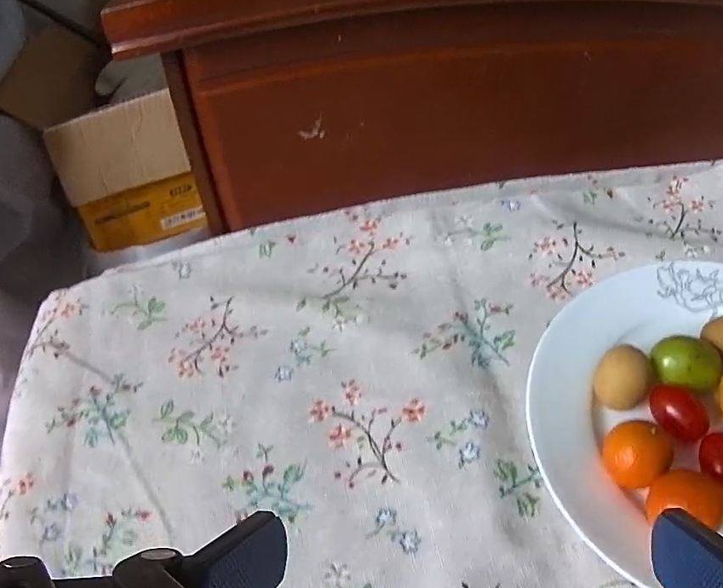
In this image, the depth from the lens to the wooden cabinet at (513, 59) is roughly 32 centimeters.
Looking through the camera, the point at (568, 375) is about 27 centimeters away.
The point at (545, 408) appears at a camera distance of 26 centimeters.
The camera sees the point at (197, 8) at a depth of 28 centimeters.
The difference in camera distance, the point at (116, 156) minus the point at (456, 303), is 13 centimeters.
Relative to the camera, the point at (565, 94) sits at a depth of 34 centimeters.
